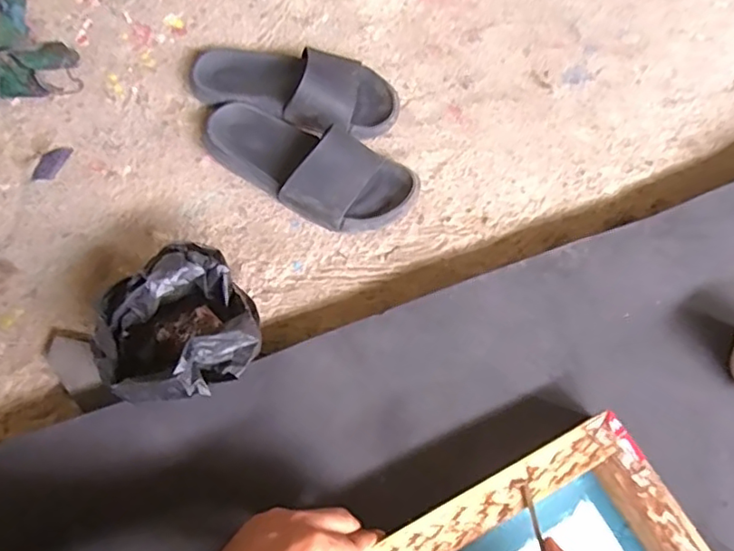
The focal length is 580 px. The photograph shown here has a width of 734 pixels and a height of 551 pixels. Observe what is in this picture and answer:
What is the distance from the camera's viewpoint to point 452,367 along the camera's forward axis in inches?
23.33

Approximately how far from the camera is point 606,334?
0.612 m

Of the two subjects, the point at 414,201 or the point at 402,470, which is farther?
the point at 414,201

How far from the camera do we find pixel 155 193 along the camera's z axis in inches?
28.20

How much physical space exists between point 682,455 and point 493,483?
0.638 ft

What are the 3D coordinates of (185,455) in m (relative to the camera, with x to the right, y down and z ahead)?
(-0.172, 0.170, 0.550)

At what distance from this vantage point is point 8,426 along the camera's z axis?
58.2cm

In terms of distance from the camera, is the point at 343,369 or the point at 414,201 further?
the point at 414,201

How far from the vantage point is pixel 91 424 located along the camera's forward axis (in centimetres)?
55.9

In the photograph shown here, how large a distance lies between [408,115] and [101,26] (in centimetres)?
47.1

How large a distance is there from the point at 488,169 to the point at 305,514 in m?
0.471

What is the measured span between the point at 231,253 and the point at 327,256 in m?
0.116

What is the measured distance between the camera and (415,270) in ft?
2.251

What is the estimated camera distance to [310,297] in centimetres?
66.9

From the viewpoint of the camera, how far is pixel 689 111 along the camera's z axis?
0.777 metres

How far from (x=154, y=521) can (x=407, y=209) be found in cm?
42.0

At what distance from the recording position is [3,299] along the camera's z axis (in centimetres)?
64.9

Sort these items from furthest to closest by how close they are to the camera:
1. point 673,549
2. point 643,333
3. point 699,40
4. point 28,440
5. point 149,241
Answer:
point 699,40
point 149,241
point 643,333
point 28,440
point 673,549

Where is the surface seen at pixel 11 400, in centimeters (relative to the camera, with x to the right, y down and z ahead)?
(-37.4, 13.1, 60.0)

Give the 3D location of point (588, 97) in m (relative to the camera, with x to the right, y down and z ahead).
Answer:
(0.298, -0.240, 0.790)

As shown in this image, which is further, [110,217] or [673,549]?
[110,217]

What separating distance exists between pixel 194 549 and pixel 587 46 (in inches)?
31.17

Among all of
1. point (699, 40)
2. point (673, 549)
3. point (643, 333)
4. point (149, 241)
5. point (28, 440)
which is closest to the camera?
point (673, 549)
